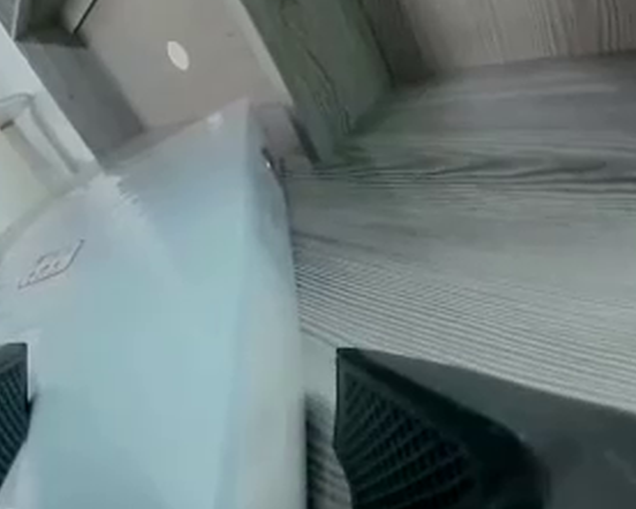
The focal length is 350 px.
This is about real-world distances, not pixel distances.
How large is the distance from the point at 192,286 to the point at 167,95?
0.565 meters

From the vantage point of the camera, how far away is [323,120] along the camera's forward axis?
246 mm

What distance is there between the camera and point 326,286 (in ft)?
0.556

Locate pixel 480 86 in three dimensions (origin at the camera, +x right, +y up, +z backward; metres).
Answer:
(0.123, 0.112, -0.242)

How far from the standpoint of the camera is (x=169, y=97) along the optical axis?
530mm

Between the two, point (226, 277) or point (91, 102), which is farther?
point (91, 102)

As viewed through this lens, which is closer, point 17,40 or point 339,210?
point 339,210

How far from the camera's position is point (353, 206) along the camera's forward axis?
8.06 inches

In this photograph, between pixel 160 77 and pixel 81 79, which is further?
pixel 81 79

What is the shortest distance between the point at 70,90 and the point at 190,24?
38.7 cm

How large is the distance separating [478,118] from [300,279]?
0.494 feet

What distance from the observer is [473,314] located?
136 mm

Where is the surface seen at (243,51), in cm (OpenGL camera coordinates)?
(-7.7, 24.2, -37.0)

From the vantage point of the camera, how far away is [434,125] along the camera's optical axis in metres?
0.232

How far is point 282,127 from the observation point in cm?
33.7

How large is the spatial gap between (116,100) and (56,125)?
900 millimetres

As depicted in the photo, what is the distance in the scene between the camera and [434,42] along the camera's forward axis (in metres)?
0.266
